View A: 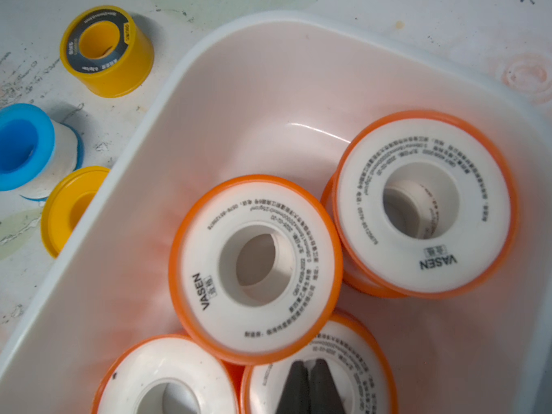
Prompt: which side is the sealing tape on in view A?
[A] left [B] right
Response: B

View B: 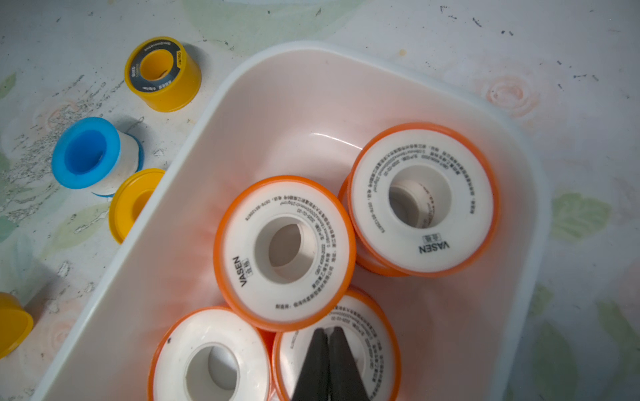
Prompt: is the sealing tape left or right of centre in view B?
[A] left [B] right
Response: B

